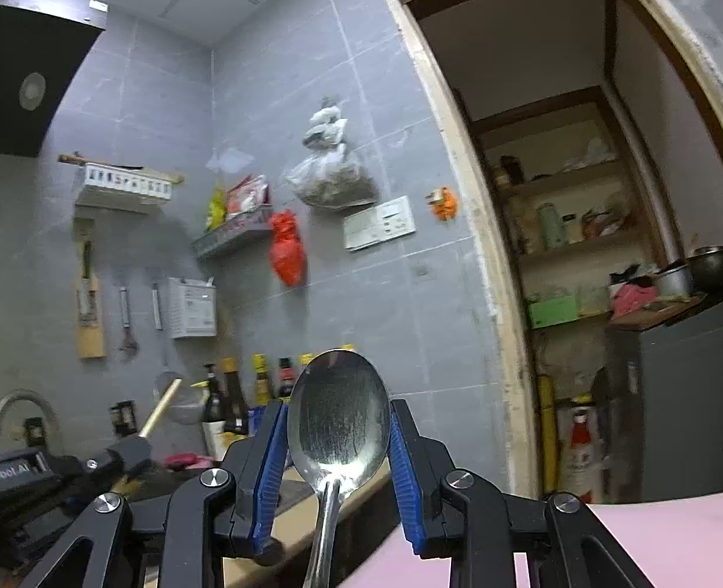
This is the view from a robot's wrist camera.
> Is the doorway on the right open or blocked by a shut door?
It's open.
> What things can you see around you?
I can see a metal spoon, bottles, a wooden board, hanging utensils, wall racks, plastic bags, a socket panel, shelves and a pink surface.
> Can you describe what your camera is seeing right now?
A metal spoon stands between my blue-padded gripper fingers in a grey-tiled kitchen, with bottles on the counter, utensils and bags hanging on the wall, and a doorway to a shelved storage area on the right.
> Camera-to-shiny spoon at (339, 417) range (inches)? Roughly is fine. Return JSON.
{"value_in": 5}
